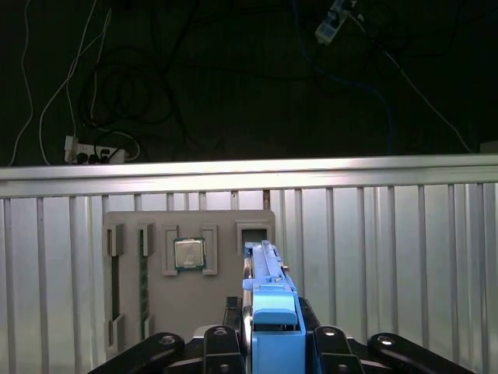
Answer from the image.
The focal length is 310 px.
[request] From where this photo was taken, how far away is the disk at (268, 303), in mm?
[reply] around 125 millimetres
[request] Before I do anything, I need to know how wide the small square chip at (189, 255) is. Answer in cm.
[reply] around 3.5 centimetres
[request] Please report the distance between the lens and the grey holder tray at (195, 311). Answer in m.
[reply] around 0.369 metres
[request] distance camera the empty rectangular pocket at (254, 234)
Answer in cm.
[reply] around 37.1 centimetres
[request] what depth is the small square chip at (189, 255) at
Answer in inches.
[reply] around 14.1 inches
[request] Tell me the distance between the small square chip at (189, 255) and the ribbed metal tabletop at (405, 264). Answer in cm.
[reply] around 27.2 centimetres
